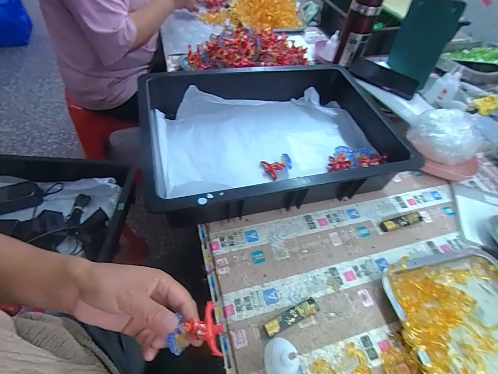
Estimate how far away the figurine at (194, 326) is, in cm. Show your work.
Opposite edges: (172, 332), (222, 331)
Actual size ~ 5.2 cm
Size in the image = sqrt((222 - 172)**2 + (332 - 331)**2) = 50 px
Focal length ~ 260 px
Distance from the camera = focal length * actual size / size in the image = 260 * 5.2 / 50 = 27.0 cm
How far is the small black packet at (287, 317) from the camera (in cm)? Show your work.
Opposite edges: (264, 331), (316, 303)
Actual size ~ 8.0 cm
Size in the image = sqrt((316 - 264)**2 + (331 - 303)**2) = 59 px
Distance from the camera = focal length * actual size / size in the image = 260 * 8.0 / 59 = 35.3 cm
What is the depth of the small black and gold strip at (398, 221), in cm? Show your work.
Opposite edges: (380, 229), (421, 215)
Actual size ~ 7.7 cm
Size in the image = sqrt((421 - 380)**2 + (229 - 215)**2) = 43 px
Distance from the camera = focal length * actual size / size in the image = 260 * 7.7 / 43 = 46.6 cm
